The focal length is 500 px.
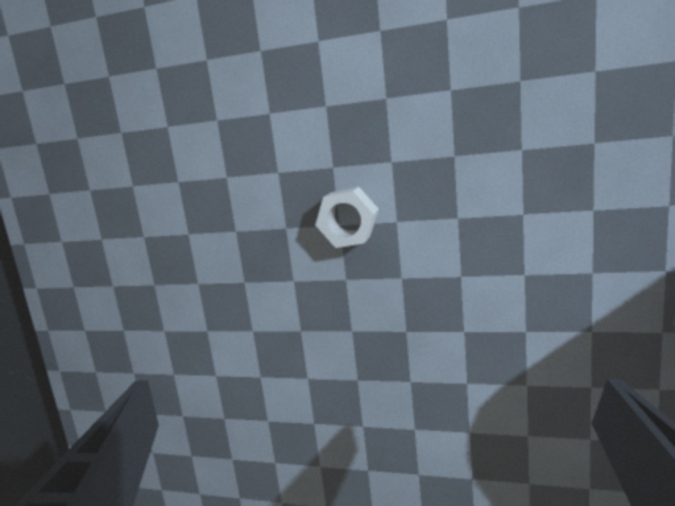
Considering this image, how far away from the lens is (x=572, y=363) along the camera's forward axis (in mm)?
183

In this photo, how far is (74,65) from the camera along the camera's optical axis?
0.203 meters

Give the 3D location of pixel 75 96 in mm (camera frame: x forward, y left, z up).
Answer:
(206, 108, 65)

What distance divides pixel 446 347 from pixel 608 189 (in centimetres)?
8.0

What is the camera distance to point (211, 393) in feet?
0.755

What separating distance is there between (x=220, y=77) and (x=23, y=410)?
0.781 feet

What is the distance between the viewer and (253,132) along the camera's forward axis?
191 millimetres

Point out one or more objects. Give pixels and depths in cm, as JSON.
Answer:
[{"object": "nut", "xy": [332, 225], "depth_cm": 18.6}]

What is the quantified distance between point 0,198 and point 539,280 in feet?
0.777

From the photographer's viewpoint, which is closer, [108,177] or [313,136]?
[313,136]

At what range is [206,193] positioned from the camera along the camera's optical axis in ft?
0.665

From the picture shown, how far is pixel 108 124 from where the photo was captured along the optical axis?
206 millimetres

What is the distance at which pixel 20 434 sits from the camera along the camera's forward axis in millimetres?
292

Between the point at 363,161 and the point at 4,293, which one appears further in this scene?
the point at 4,293

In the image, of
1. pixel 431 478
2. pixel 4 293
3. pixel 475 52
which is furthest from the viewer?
pixel 4 293

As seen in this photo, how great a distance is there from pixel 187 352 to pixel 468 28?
0.175 meters

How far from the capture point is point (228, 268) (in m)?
0.210

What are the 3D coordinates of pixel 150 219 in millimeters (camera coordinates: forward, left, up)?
(213, 80, 14)
